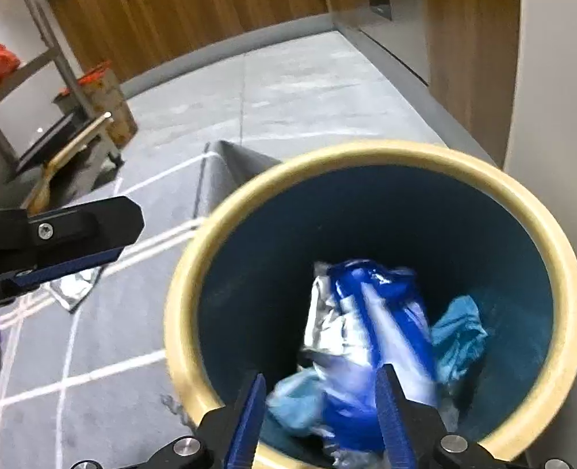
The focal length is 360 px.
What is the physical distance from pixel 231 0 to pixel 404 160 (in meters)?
1.537

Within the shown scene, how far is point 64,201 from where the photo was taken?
0.753 m

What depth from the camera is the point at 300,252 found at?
12.33 inches

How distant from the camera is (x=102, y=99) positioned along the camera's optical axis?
3.304ft

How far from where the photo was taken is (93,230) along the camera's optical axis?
0.110 m

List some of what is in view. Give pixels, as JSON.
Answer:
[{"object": "metal shelf rack", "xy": [6, 84]}]

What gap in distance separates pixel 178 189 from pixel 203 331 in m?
0.200

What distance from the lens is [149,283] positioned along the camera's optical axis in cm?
28.7

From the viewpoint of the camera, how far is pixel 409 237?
12.16 inches

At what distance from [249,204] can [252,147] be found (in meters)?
0.621

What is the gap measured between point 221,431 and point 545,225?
215 mm

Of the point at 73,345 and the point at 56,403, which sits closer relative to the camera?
the point at 56,403

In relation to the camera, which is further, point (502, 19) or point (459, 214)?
point (502, 19)

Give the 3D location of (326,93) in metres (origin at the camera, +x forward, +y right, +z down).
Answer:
(0.986, 0.103, -0.420)

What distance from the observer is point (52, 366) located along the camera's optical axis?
10.17 inches

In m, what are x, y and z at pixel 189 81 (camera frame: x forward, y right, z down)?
(1.459, -0.453, -0.703)

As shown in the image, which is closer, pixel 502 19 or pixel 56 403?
pixel 56 403

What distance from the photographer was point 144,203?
37.9 centimetres
